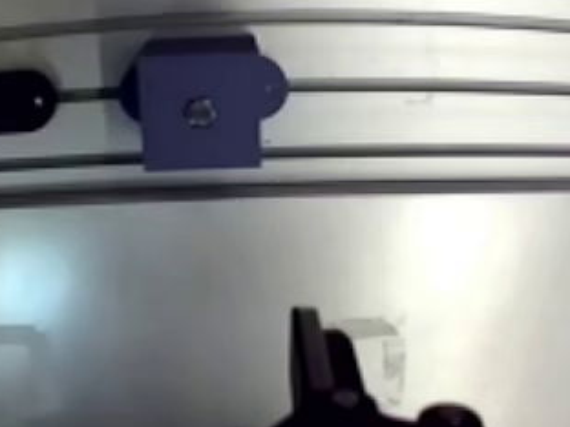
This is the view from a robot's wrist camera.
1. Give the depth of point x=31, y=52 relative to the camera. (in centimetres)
46.9 cm
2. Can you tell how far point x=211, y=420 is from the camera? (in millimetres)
593 mm
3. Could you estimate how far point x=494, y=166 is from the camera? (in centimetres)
53.3 cm
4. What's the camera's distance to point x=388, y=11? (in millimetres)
482 mm
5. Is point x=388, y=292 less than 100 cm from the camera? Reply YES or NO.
YES
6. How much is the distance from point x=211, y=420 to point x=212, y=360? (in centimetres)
6.5 cm
